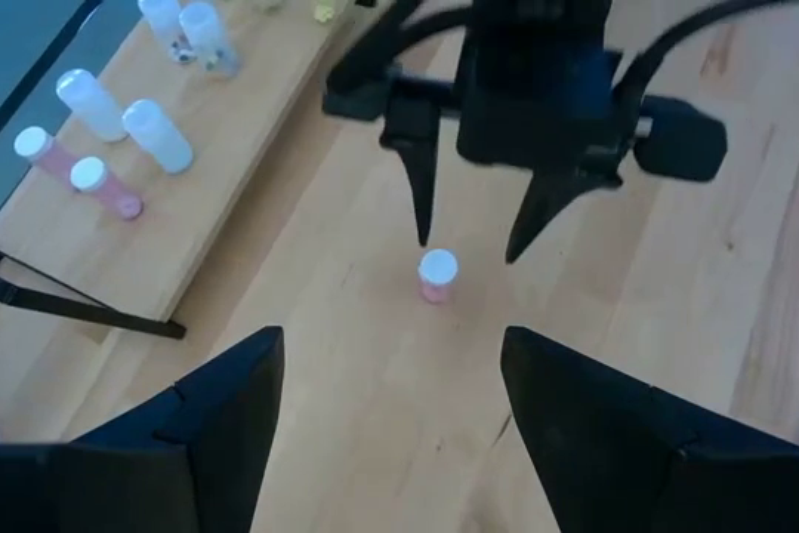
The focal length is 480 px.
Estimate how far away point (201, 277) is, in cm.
43.6
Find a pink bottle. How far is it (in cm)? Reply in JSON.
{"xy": [95, 179], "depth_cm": 35.6}
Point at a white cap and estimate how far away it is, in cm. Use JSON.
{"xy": [437, 265], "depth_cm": 34.8}
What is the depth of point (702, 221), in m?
0.40
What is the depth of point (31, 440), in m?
0.41
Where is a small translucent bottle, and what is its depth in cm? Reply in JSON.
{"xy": [82, 94], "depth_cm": 39.2}
